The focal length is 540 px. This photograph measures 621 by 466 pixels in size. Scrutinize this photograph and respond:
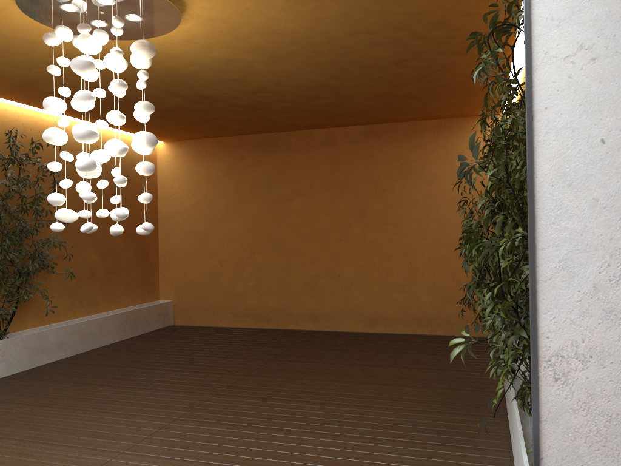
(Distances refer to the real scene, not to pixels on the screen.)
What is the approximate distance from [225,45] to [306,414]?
305 centimetres

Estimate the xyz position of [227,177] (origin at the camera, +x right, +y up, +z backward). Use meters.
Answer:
(-1.30, 0.87, -8.47)

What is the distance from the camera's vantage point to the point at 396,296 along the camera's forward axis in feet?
25.2

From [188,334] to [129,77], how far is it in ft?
13.1

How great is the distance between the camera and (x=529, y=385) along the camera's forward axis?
2592 mm

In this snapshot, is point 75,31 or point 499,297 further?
point 75,31

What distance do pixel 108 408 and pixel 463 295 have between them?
189 inches

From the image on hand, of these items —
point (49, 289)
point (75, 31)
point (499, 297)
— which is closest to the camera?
point (499, 297)

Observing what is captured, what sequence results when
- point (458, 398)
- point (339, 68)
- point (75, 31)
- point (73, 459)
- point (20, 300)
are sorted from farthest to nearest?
point (20, 300) > point (339, 68) > point (458, 398) > point (75, 31) > point (73, 459)

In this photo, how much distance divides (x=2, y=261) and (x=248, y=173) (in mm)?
3709

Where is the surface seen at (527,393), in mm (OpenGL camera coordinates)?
(1020, -755, -2530)

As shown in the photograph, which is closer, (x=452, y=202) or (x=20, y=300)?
(x=20, y=300)

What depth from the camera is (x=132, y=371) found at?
578 cm

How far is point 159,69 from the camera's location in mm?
4962

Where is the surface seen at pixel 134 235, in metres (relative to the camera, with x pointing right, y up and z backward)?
(-2.70, -0.03, -8.25)

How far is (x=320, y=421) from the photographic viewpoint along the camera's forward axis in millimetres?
4144

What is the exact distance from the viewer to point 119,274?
7.88 m

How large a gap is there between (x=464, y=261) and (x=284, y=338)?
18.6ft

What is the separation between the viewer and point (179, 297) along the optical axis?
8.75m

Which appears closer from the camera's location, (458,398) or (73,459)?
(73,459)

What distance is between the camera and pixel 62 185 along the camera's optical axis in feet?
11.4

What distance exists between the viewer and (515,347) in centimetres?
232

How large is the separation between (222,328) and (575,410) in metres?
6.94
